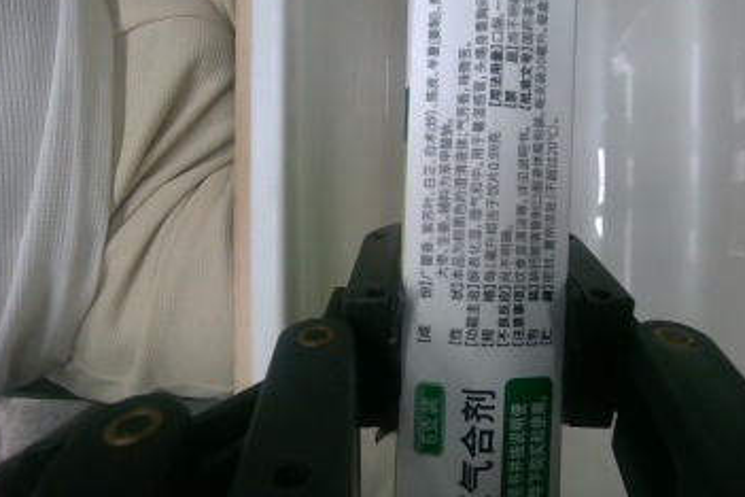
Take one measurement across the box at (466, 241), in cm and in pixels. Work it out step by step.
Physical size ~ 2.9 cm
Endpoints: (401, 240), (569, 244)
Size in the image = sqrt((569 - 401)**2 + (244 - 240)**2) = 168 px
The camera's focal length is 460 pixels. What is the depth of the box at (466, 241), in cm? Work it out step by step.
Depth = focal length * physical size / size in the image = 460 * 2.9 / 168 = 7.9 cm
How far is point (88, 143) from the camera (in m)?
0.25
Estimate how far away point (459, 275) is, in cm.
7.8
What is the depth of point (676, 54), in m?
0.23
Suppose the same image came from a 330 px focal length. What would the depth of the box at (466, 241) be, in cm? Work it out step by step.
Depth = focal length * physical size / size in the image = 330 * 2.9 / 168 = 5.7 cm
